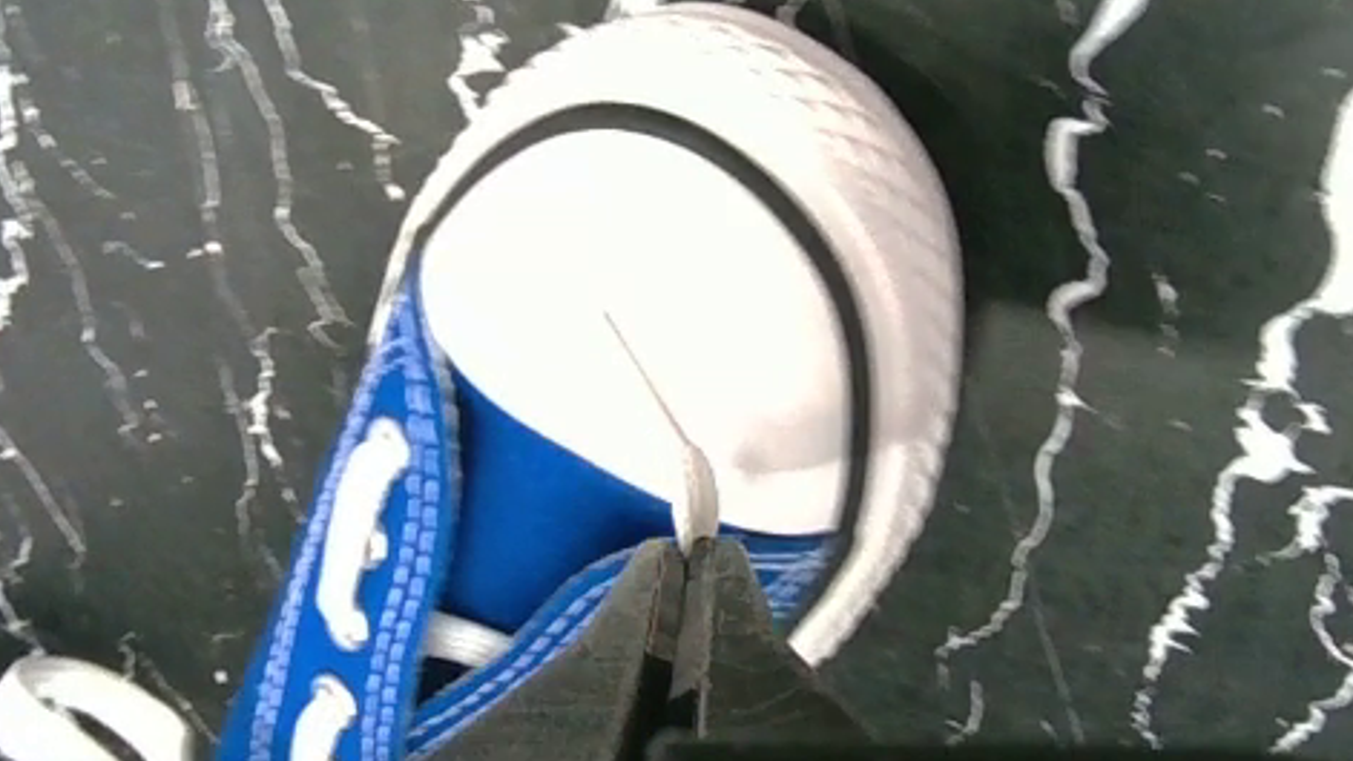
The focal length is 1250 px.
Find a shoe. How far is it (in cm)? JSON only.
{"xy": [662, 369], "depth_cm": 16.0}
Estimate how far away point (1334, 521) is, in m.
0.183
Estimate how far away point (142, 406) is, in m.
0.271
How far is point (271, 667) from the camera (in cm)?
21.0
